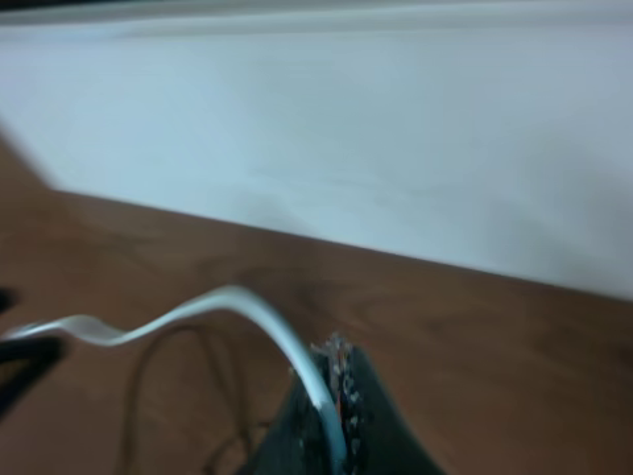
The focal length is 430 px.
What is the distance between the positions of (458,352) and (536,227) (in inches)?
7.25

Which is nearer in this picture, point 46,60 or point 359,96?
point 359,96

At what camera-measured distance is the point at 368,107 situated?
19.05 inches

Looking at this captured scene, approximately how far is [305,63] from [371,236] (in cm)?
28.5

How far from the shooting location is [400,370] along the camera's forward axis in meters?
0.55

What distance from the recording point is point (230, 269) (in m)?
0.73

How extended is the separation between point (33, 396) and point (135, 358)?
16.3 cm

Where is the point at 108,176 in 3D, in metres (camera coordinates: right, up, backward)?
(-0.416, 0.123, -0.867)

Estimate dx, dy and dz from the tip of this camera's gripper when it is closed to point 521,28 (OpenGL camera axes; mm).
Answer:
(174, 214, -264)

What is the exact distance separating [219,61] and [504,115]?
337 millimetres

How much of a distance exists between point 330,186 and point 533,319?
324 millimetres

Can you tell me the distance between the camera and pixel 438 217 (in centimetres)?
57.1

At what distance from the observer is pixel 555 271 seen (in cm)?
55.6

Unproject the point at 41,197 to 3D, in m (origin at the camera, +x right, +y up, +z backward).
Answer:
(-0.632, 0.093, -0.996)

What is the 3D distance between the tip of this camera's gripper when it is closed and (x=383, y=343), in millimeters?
502

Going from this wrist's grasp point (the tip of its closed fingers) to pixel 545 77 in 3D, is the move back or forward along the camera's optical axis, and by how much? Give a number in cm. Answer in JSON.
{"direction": "forward", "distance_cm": 28.6}

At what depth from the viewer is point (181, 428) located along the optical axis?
1.860 ft

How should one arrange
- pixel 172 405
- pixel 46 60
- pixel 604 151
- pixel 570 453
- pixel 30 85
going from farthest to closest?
pixel 30 85, pixel 46 60, pixel 172 405, pixel 570 453, pixel 604 151

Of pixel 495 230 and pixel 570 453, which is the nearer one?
pixel 570 453

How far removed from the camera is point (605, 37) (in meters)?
0.34

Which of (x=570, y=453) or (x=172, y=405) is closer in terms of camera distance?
(x=570, y=453)

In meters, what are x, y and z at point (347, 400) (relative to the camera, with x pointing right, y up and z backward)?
(0.005, -0.026, -0.070)

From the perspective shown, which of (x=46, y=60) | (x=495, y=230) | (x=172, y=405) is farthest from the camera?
(x=46, y=60)

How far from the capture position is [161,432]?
57.0cm

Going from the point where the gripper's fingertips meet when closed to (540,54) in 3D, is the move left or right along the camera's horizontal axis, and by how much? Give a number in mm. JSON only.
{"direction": "right", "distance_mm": 195}

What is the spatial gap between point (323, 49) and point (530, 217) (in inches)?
12.22

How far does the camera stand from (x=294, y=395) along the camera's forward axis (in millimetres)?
73
